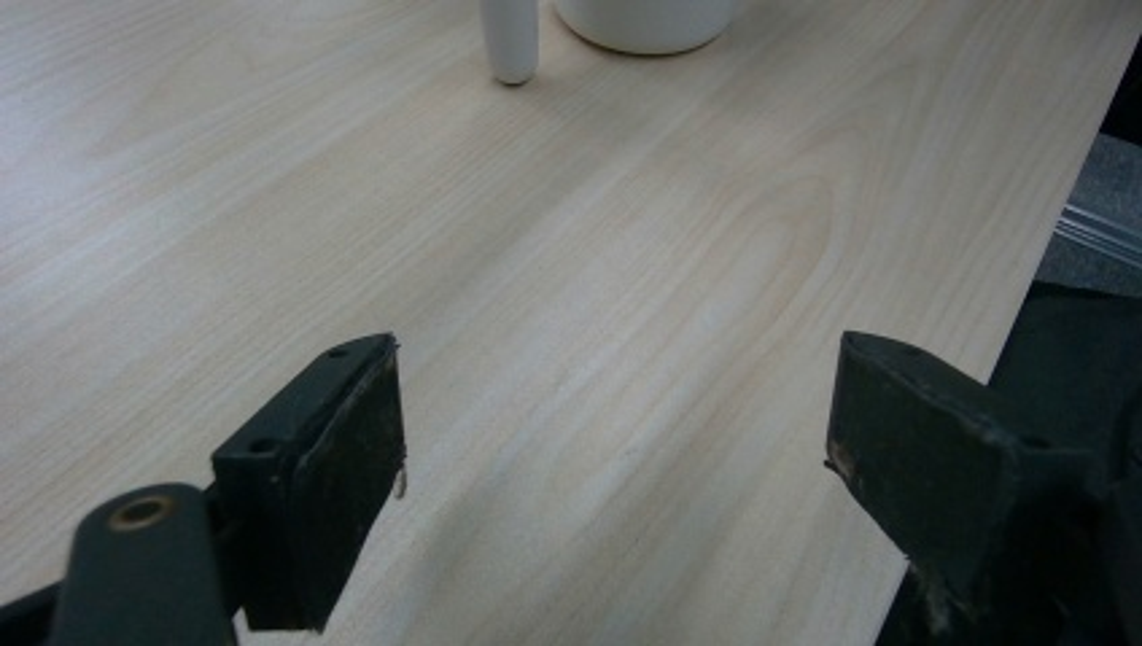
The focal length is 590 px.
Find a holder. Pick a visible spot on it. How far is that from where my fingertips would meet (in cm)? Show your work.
Where the fingertips would meet: pixel (621, 362), depth: about 11.4 cm
Holder: pixel (513, 39), depth: about 18.5 cm
Ahead = object depth - fingertip depth = 18.5 - 11.4 = 7.1 cm
Right of the fingertips: about -2.8 cm
Down from the fingertips: about -9.8 cm
Straight-line distance = sqrt(ahead^2 + right^2 + down^2) = sqrt(7.1^2 + (-2.8)^2 + (-9.8)^2) = 12.4 cm
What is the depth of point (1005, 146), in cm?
19.1
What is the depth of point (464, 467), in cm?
12.8
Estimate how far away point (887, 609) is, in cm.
11.4
